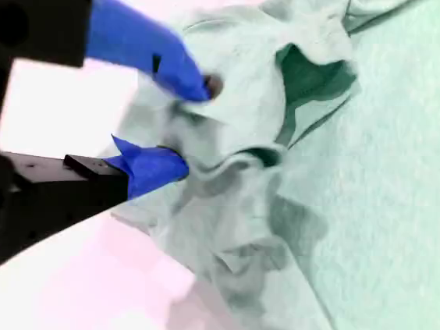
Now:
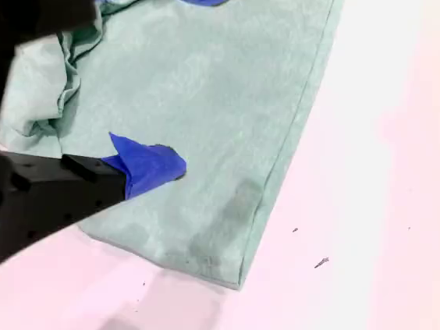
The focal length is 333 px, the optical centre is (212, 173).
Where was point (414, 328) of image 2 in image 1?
out of view
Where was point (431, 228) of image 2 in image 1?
out of view
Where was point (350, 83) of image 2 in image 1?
out of view
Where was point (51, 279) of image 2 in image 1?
out of view
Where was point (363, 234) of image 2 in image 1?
out of view
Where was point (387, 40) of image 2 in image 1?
out of view
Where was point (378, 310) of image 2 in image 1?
out of view
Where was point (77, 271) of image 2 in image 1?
out of view
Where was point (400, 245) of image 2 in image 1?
out of view
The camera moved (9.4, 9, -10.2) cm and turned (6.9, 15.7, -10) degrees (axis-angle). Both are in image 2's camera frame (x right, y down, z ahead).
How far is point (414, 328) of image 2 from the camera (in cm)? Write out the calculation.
In image 1: out of view, so can't triangulate
Estimated depth ≈ 12.1 cm
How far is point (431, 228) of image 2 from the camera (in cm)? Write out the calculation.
In image 1: out of view, so can't triangulate
Estimated depth ≈ 12.9 cm
